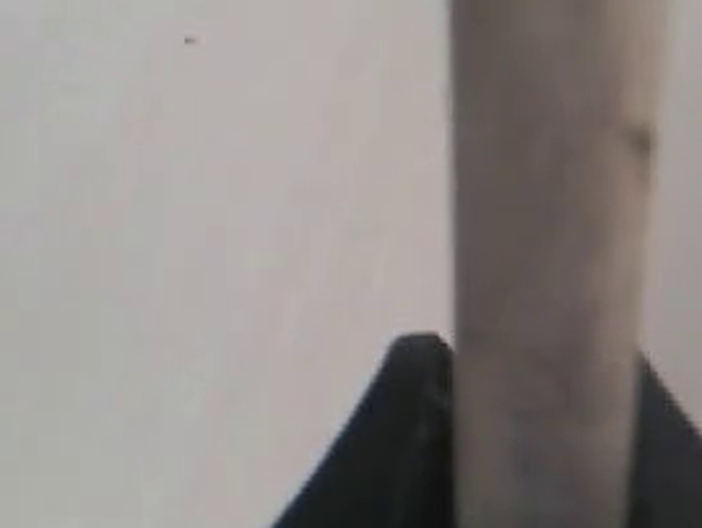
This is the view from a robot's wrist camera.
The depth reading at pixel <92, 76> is 39.4 cm.
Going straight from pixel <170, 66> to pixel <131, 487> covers 14.5 cm.
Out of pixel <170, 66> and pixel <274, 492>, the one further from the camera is pixel <170, 66>.
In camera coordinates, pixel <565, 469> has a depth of 8.1 cm.
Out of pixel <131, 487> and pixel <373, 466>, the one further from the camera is pixel <131, 487>.
